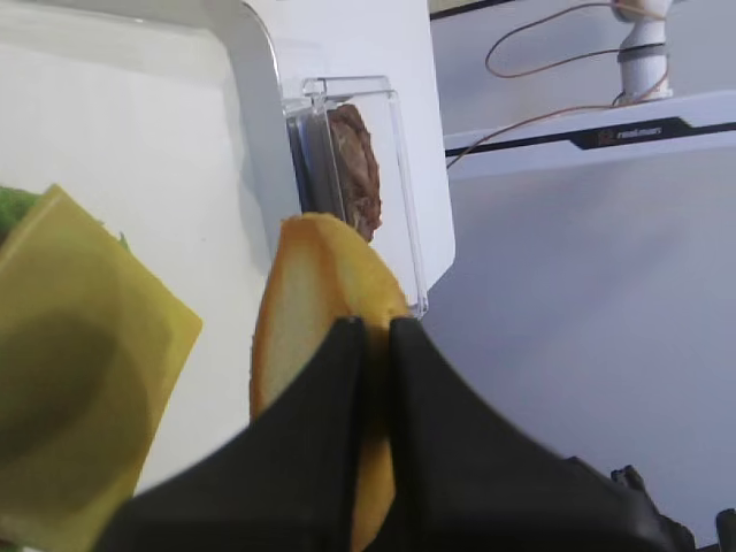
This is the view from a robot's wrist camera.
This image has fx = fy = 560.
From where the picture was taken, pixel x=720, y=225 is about 5.4 feet away.
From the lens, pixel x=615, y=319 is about 5.9 feet away.
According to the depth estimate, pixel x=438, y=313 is 6.7 feet from the camera.
